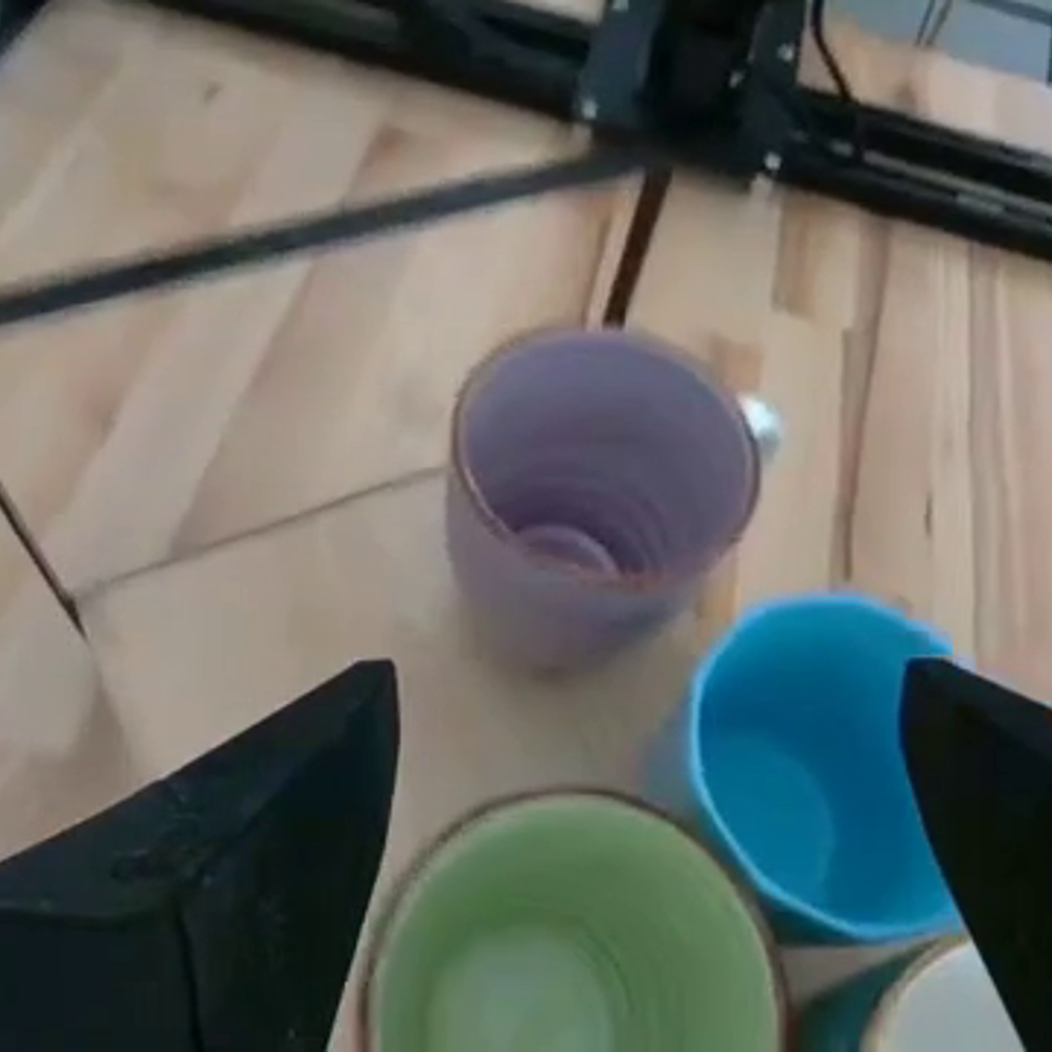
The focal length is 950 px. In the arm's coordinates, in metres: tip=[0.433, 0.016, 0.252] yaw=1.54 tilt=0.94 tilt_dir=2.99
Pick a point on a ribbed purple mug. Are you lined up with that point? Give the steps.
Ribbed purple mug: pixel (609, 451)
Going straight down, the gripper lands at: (483, 966)
Offset right in the picture ≈ 0.027 m
Offset up in the picture ≈ 0.151 m
Picture right, in the arm's axes = (cos(yaw), sin(yaw)) = (cos(1.54), sin(1.54)) = (0.031, 1.000)
Picture up, in the arm's axes = (-sin(yaw), cos(yaw)) = (-1.000, 0.031)
Move = offset right × picture right + offset up × picture up = 0.027 × (0.031, 1.000) + 0.151 × (-1.000, 0.031) = (-0.150, 0.032) m
Target = tip + move = (0.433, 0.016) + (-0.150, 0.032) = (0.283, 0.048) m
Length of the move = √((-0.150)² + 0.032²) = 0.153 m
Lined up (within 0.02 m)? 0.153 ≥ 0.02, so no
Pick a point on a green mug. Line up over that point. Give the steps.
Green mug: pixel (568, 936)
Going straight down, the gripper lands at: (483, 966)
Offset right in the picture ≈ 0.024 m
Offset up in the picture ≈ 0.008 m
Picture right, in the arm's axes = (cos(yaw), sin(yaw)) = (cos(1.54), sin(1.54)) = (0.031, 1.000)
Picture up, in the arm's axes = (-sin(yaw), cos(yaw)) = (-1.000, 0.031)
Move = offset right × picture right + offset up × picture up = 0.024 × (0.031, 1.000) + 0.008 × (-1.000, 0.031) = (-0.007, 0.024) m
Target = tip + move = (0.433, 0.016) + (-0.007, 0.024) = (0.426, 0.040) m
Length of the move = √((-0.007)² + 0.024²) = 0.025 m
Already lined up (within 0.02 m)? 0.025 ≥ 0.02, so no
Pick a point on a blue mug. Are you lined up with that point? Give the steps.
Blue mug: pixel (775, 761)
Going straight down, the gripper lands at: (483, 966)
Offset right in the picture ≈ 0.097 m
Offset up in the picture ≈ 0.067 m
Picture right, in the arm's axes = (cos(yaw), sin(yaw)) = (cos(1.54), sin(1.54)) = (0.031, 1.000)
Picture up, in the arm's axes = (-sin(yaw), cos(yaw)) = (-1.000, 0.031)
Move = offset right × picture right + offset up × picture up = 0.097 × (0.031, 1.000) + 0.067 × (-1.000, 0.031) = (-0.064, 0.099) m
Target = tip + move = (0.433, 0.016) + (-0.064, 0.099) = (0.369, 0.115) m
Length of the move = √((-0.064)² + 0.099²) = 0.118 m
Lined up (within 0.02 m)? 0.118 ≥ 0.02, so no
